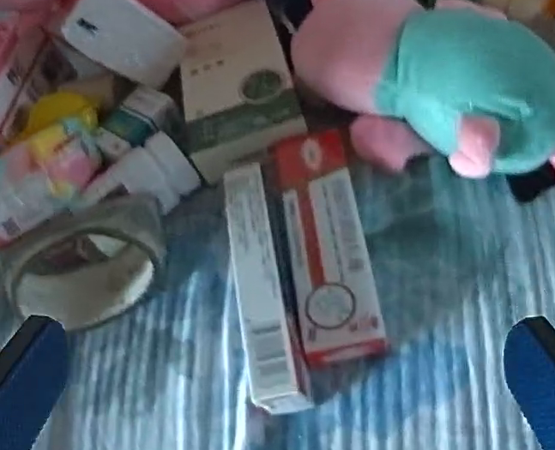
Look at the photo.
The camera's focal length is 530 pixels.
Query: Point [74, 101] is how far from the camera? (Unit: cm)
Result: 35.4 cm
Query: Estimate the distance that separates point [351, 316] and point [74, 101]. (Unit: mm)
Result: 245 mm
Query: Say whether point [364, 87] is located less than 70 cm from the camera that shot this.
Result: yes
